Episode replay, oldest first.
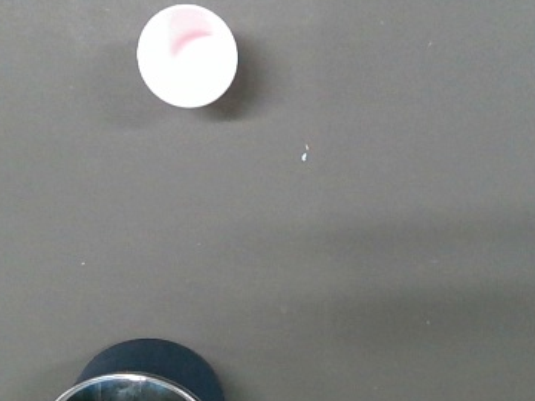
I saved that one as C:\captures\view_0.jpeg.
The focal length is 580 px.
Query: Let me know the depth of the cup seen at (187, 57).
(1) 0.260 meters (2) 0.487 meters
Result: (2)
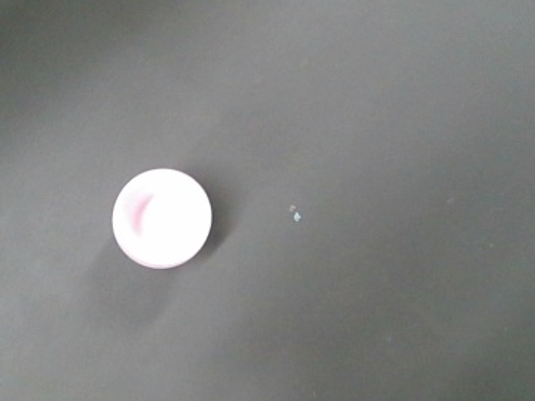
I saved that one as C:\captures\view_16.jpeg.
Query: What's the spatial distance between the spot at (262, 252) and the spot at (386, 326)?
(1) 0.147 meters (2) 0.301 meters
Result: (1)
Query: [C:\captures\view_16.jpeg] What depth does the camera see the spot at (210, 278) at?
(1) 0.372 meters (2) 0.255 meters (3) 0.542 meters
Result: (3)
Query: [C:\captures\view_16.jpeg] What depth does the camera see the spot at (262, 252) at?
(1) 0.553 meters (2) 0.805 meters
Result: (1)
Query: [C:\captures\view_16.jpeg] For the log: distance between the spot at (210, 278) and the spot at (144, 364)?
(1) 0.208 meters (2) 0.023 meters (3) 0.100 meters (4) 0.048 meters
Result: (3)
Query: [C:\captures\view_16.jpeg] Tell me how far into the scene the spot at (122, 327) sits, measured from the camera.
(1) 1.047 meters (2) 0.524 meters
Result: (2)
